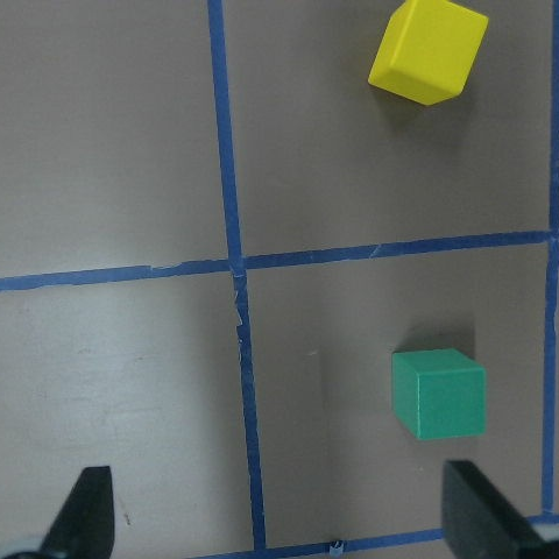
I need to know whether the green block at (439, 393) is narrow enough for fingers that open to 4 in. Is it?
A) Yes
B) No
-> A)
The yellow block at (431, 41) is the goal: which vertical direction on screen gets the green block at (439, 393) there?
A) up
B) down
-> A)
